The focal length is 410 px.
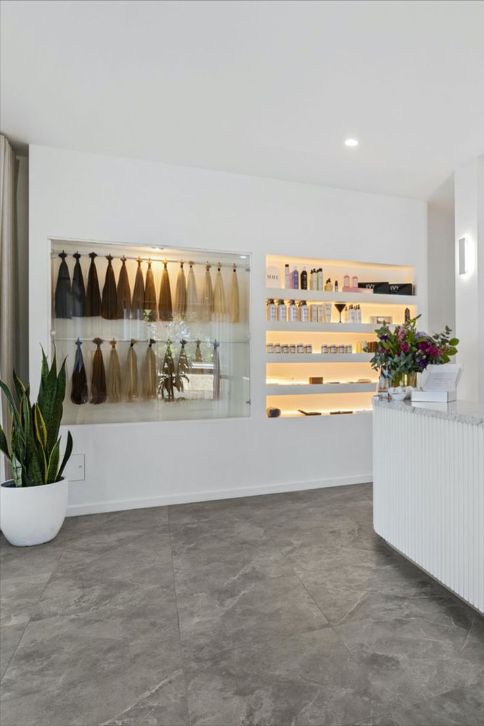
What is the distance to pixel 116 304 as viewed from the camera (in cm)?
361

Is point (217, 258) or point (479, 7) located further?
point (217, 258)

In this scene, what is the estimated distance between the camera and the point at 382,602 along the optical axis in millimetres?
2111

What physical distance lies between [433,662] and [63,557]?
2173mm

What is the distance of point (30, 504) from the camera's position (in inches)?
107

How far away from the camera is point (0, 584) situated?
7.64 feet

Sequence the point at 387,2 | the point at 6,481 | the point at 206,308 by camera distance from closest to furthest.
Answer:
the point at 387,2, the point at 6,481, the point at 206,308

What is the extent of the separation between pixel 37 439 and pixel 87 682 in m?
1.66

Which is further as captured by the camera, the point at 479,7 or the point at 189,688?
the point at 479,7

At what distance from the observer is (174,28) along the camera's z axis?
212 cm

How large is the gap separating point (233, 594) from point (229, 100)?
9.97 feet

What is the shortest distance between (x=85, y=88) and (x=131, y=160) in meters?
0.95

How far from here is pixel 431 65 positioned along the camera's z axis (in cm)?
240

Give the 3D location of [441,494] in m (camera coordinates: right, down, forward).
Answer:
(1.04, 0.69, 2.12)

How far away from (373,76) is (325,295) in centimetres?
203

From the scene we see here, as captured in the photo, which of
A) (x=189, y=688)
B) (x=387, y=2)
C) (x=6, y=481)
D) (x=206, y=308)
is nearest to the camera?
(x=189, y=688)

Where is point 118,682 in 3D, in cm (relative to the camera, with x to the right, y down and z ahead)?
(-48, 124, 159)

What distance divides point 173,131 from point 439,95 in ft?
6.15

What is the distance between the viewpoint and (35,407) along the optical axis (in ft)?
9.34

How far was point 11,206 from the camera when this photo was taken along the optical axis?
3.34 meters

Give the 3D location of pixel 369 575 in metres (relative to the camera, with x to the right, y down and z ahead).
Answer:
(0.75, 1.24, 2.38)

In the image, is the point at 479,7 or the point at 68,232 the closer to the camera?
the point at 479,7

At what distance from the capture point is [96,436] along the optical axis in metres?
3.48
